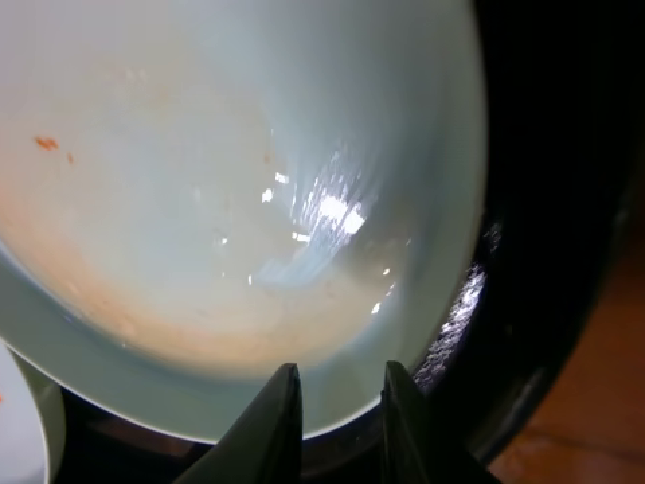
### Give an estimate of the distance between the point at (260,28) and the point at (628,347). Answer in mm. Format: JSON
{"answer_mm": 114}

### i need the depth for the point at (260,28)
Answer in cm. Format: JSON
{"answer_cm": 10.0}

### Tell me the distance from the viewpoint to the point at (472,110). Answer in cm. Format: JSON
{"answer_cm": 9.1}

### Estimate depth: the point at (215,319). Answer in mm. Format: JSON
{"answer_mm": 141}

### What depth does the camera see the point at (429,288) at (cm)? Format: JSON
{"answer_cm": 10.8}

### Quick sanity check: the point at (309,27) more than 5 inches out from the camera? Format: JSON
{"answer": false}

